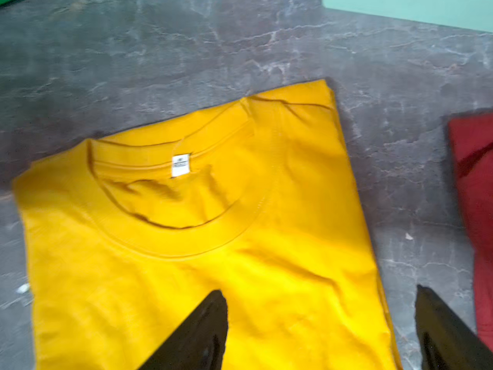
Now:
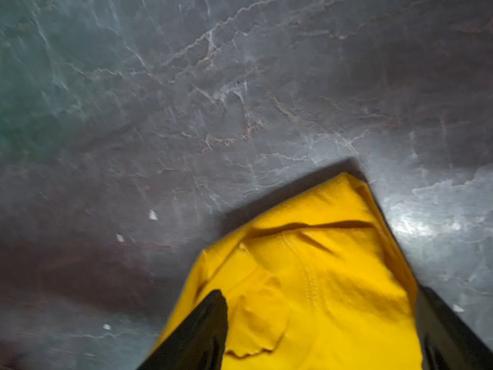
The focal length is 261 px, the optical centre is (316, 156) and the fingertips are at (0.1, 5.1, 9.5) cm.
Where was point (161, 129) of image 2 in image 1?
[211, 81]
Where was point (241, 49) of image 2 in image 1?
[292, 45]
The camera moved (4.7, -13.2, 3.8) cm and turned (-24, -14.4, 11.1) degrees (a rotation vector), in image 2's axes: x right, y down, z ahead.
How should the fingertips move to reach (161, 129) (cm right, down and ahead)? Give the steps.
Match in image 1: (211, 81)
Lens distortion: small
Without the rotation = (211, 81) rotated by (24, 14.4, -11.1) degrees = (242, -28)
Parallax in y = -28 - 129 = -157 px
Pixels from centre = -28 - 156 = -184 px
Depth = (focal length · move down - pixels from centre · move ahead) / parallax = (261 · (-13.2) - (-184) · 3.8) / (-157) = (-3445.2 - (-699.2)) / (-157) = -2746 / (-157) = 17.5 cm
Right of the camera = (x - centre x) · depth / focal length = (161 - 316) · 17.5 / 261 = -10.4 cm
Down from the camera = (y - centre y) · depth / focal length = (129 - 156) · 17.5 / 261 = -1.8 cm
Offset = (right, down, depth) - fingertips = (-10.4, -1.8, 17.5) - (0.1, 5.1, 9.5) = (-10.5, -6.9, 8.0) cm
Between the fingers? no
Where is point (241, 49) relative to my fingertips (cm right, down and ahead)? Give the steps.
Match in image 1: (292, 45)
Lens distortion: small
Without the rotation = (292, 45) rotated by (24, 14.4, -11.1) degrees = (320, -120)
Parallax in y = -120 - 49 = -169 px
Pixels from centre = -120 - 156 = -276 px
Depth = (focal length · move down - pixels from centre · move ahead) / parallax = (261 · (-13.2) - (-276) · 3.8) / (-169) = (-3445.2 - (-1048.8)) / (-169) = -2396.4 / (-169) = 14.2 cm
Right of the camera ≈ -4.1 cm
Down from the camera ≈ -5.4 cm
Offset = (right, down, depth) - fingertips = (-4.1, -5.4, 14.2) - (0.1, 5.1, 9.5) = (-4.2, -10.5, 4.7) cm
Between the fingers? no
